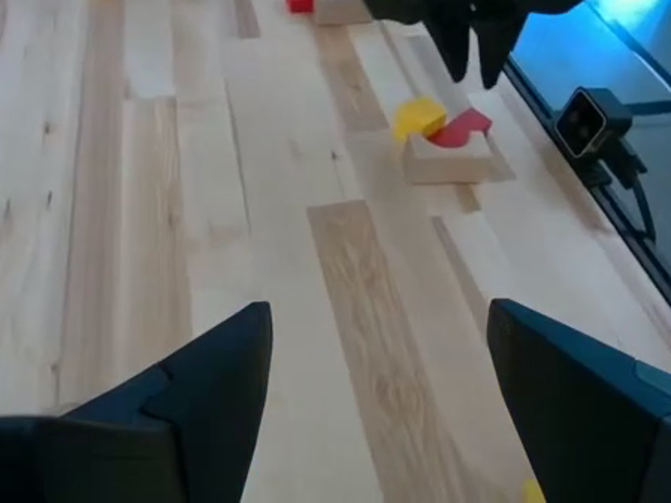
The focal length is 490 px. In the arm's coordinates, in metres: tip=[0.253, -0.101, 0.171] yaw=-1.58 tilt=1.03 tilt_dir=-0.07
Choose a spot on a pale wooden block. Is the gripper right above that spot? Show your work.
Pale wooden block: pixel (435, 164)
Going straight down, the gripper lands at: (321, 493)
Gap right in the picture ≈ 0.083 m
Gap up in the picture ≈ 0.224 m
Picture right, in the arm's axes = (cos(yaw), sin(yaw)) = (cos(-1.58), sin(-1.58)) = (-0.009, -1.000)
Picture up, in the arm's axes = (-sin(yaw), cos(yaw)) = (1.000, -0.009)
Move = gap right × picture right + gap up × picture up = 0.083 × (-0.009, -1.000) + 0.224 × (1.000, -0.009) = (0.223, -0.085) m
New position = tip + move = (0.253, -0.101) + (0.223, -0.085) = (0.476, -0.186) m
Length of the move = √(0.223² + (-0.085)²) = 0.239 m
Lined up (within 0.02 m)? 0.239 ≥ 0.02, so no
